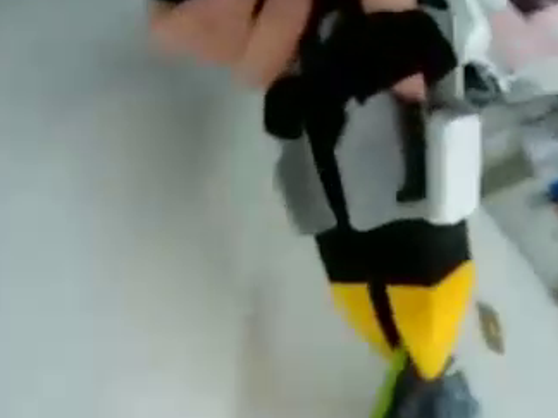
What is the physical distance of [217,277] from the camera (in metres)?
0.167

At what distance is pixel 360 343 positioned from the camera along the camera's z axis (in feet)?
0.673

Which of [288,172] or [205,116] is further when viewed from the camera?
[205,116]

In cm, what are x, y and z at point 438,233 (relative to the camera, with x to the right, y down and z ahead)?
(4.7, 0.6, 10.1)

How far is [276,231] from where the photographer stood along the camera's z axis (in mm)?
207

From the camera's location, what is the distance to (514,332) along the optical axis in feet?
1.328

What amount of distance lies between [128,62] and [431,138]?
181 mm

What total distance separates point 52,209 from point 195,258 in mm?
70

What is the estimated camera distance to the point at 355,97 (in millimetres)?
101

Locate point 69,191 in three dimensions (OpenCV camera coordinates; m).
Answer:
(-0.090, -0.011, 0.139)

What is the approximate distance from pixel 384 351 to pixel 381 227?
53 millimetres

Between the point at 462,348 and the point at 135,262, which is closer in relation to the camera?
the point at 135,262

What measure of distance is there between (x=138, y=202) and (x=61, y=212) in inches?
1.48

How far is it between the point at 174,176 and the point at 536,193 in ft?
9.157

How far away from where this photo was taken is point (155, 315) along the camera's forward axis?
0.139 m

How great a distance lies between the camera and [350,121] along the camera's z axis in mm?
102

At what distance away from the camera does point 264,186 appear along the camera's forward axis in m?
0.218

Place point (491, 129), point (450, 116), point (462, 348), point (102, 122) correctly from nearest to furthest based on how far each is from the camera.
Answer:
point (450, 116), point (102, 122), point (462, 348), point (491, 129)

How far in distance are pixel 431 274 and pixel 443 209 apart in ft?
0.078

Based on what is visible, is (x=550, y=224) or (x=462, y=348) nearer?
(x=462, y=348)

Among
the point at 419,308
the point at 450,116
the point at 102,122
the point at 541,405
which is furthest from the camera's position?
the point at 541,405

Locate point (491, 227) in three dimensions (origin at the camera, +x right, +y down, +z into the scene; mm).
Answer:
(352, 22, 539)

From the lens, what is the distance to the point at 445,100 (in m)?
0.099
